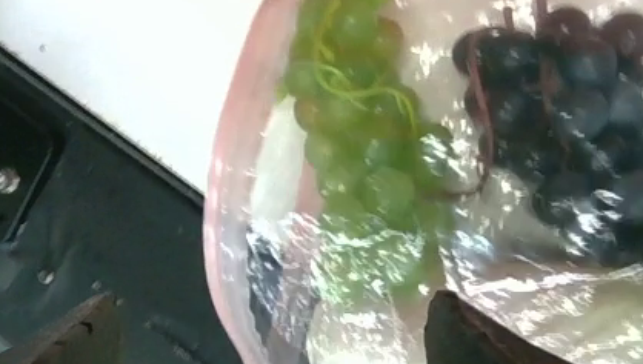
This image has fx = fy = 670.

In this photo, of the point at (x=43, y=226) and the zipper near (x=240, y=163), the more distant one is the point at (x=43, y=226).
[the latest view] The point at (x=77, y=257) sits 339 millimeters from the camera.
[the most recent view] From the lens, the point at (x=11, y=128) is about 349 millimeters away.
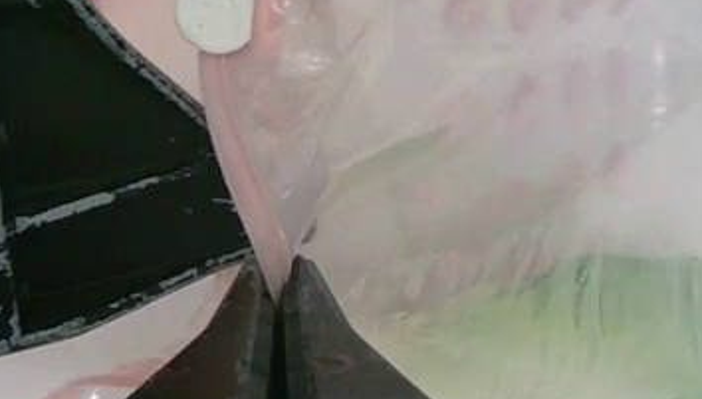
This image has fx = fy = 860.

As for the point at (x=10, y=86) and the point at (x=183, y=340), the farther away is the point at (x=183, y=340).
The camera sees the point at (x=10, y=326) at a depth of 147 millimeters.
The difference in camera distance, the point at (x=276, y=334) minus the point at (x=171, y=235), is -64 millimeters.
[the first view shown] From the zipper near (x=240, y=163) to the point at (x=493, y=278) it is 92 millimeters.
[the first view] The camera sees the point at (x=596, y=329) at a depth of 212 millimeters.
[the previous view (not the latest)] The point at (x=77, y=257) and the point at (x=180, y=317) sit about 66 millimeters from each other.
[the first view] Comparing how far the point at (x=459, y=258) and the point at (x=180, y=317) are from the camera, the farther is the point at (x=180, y=317).
